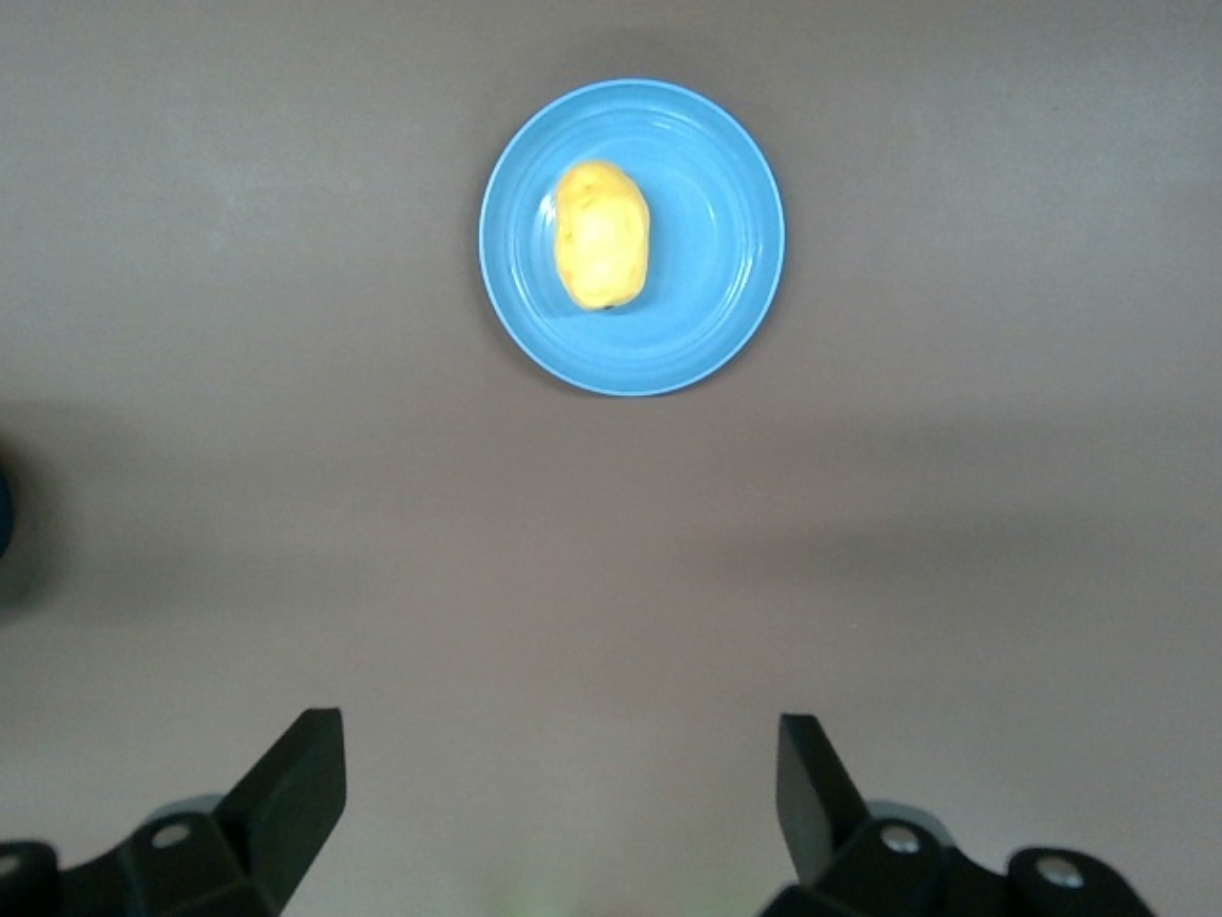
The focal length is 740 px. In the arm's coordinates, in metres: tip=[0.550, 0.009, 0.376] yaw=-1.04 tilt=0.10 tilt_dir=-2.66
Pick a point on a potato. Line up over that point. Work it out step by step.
Potato: at (600, 205)
Going straight down, the gripper lands at: (597, 429)
Gap right in the picture ≈ 0.005 m
Gap up in the picture ≈ 0.149 m
Picture right, in the arm's axes = (cos(yaw), sin(yaw)) = (cos(-1.04), sin(-1.04)) = (0.506, -0.862)
Picture up, in the arm's axes = (-sin(yaw), cos(yaw)) = (0.862, 0.506)
Move = gap right · picture right + gap up · picture up = 0.005 · (0.506, -0.862) + 0.149 · (0.862, 0.506) = (0.131, 0.071) m
Goal = tip + move = (0.550, 0.009) + (0.131, 0.071) = (0.681, 0.080) m
Length of the move = √(0.131² + 0.071²) = 0.149 m
Lined up before moving (within 0.02 m)? 0.149 ≥ 0.02, so no
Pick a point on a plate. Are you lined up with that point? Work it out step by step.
Plate: at (701, 172)
Going straight down, the gripper lands at: (597, 429)
Gap right in the picture ≈ 0.072 m
Gap up in the picture ≈ 0.174 m
Picture right, in the arm's axes = (cos(yaw), sin(yaw)) = (cos(-1.04), sin(-1.04)) = (0.506, -0.862)
Picture up, in the arm's axes = (-sin(yaw), cos(yaw)) = (0.862, 0.506)
Move = gap right · picture right + gap up · picture up = 0.072 · (0.506, -0.862) + 0.174 · (0.862, 0.506) = (0.186, 0.026) m
Goal = tip + move = (0.550, 0.009) + (0.186, 0.026) = (0.736, 0.035) m
Length of the move = √(0.186² + 0.026²) = 0.188 m
Lined up (within 0.02 m)? 0.188 ≥ 0.02, so no
